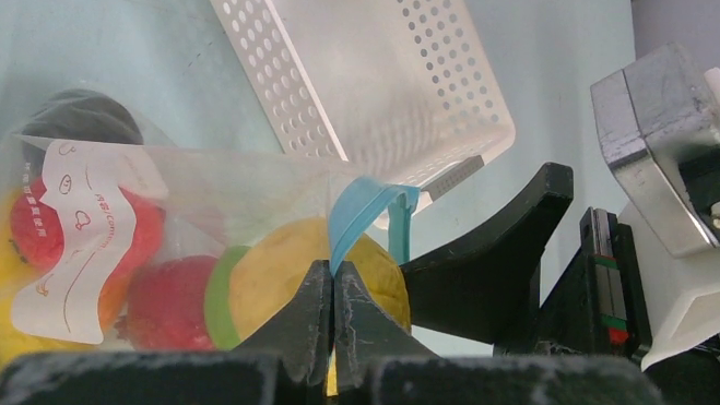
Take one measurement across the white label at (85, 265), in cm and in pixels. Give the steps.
Real size ≈ 9.7 cm
Edges: (69, 340), (112, 144)
Size in the image = √((112 − 69)² + (340 − 144)²) = 201 px
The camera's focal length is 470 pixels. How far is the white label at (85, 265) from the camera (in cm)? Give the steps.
Distance = focal length × real size ÷ size in the image = 470 × 9.7 ÷ 201 = 22.7 cm
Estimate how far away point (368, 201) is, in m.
0.151
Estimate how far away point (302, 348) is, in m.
0.080
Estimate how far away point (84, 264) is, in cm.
22.6
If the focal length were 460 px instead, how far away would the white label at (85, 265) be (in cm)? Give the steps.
Distance = focal length × real size ÷ size in the image = 460 × 9.7 ÷ 201 = 22.2 cm
